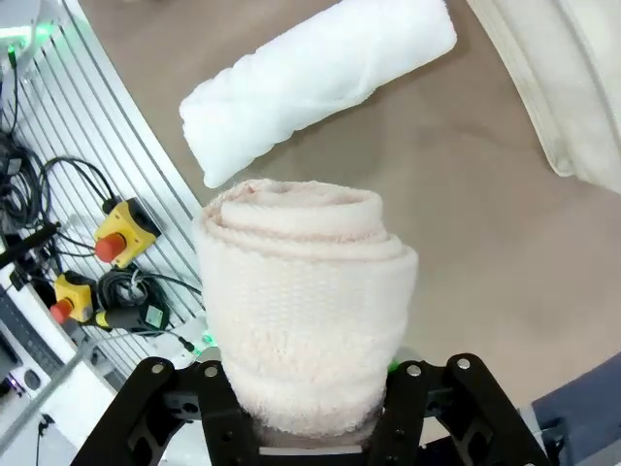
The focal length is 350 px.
Compute the depth of the white towel at (321, 83) in camera coordinates. approx. 22.9 centimeters
State how much farther from the camera the spot at pixel (519, 153) is than the spot at pixel (293, 420). approx. 18.9 centimeters
Is the pink towel at (307, 291) more than 5 centimeters from where the picture was taken? Reply YES or NO. YES
What's the distance from my viewpoint to the spot at pixel (81, 309)? approx. 56.7 centimeters
Okay, the spot at pixel (234, 407) versus the spot at pixel (48, 132): which one's closer to the camera? the spot at pixel (234, 407)
camera-to-spot at pixel (157, 83) minus camera-to-spot at pixel (196, 151)? approx. 4.8 centimeters
Please give distance of the spot at pixel (234, 407) from the pink towel at (307, 291). approx. 4.0 centimeters
